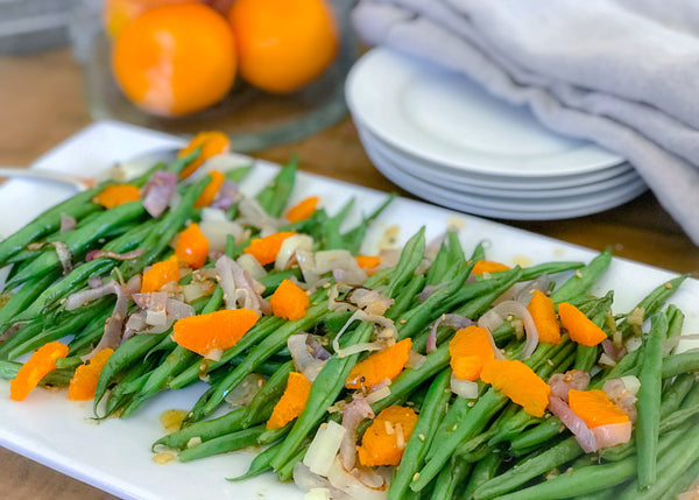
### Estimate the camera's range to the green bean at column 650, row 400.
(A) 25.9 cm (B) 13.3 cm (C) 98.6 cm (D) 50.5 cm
D

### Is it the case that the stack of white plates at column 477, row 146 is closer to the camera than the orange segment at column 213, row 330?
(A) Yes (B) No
B

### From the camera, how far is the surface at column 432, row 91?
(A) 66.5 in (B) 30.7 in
B

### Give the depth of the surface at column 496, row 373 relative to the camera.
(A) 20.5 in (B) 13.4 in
A

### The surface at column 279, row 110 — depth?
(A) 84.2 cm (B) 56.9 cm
A

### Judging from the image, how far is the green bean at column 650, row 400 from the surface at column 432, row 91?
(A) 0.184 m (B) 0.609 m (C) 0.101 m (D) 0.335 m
D

